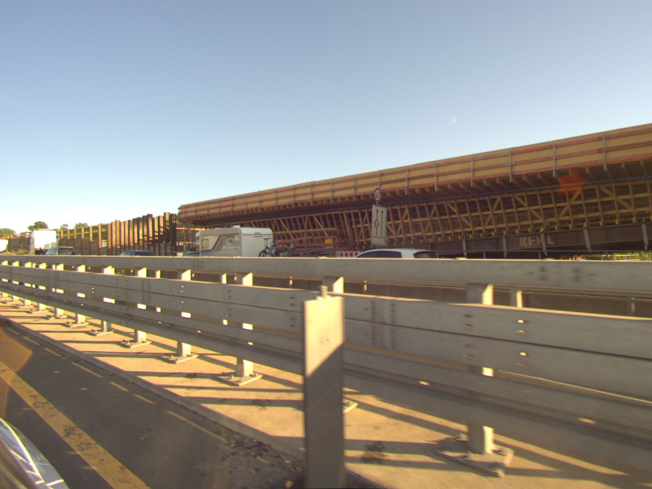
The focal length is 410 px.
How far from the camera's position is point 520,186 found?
66.2ft

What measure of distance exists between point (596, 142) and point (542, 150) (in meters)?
2.01

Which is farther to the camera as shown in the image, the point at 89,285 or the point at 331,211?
the point at 331,211

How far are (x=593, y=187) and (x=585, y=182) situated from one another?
302cm

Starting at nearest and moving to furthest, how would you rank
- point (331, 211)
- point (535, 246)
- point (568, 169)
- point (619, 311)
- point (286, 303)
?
point (619, 311)
point (286, 303)
point (568, 169)
point (535, 246)
point (331, 211)

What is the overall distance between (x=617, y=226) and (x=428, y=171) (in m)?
8.76

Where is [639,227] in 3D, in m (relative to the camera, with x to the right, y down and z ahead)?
(13.39, -0.71, 16.72)

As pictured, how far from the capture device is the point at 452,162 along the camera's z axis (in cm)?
1968

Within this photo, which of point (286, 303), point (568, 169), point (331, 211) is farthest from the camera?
point (331, 211)

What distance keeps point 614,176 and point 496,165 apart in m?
5.16

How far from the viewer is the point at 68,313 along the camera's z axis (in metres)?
9.52

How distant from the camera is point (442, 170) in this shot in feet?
66.0

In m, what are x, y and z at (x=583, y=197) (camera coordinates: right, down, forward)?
(11.53, -2.03, 17.66)

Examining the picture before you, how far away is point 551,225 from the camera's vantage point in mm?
19329

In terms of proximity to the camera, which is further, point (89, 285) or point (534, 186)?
point (534, 186)

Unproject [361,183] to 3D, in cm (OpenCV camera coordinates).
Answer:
(205, -341, 2350)

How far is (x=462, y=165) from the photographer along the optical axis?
19355 millimetres

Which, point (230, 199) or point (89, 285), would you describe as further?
point (230, 199)

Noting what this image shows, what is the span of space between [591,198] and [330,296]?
46.5 ft

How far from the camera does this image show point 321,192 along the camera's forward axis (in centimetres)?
2572

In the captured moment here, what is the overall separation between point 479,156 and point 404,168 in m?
4.13

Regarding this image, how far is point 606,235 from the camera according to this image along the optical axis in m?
17.6

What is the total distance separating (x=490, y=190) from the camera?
19.9 meters
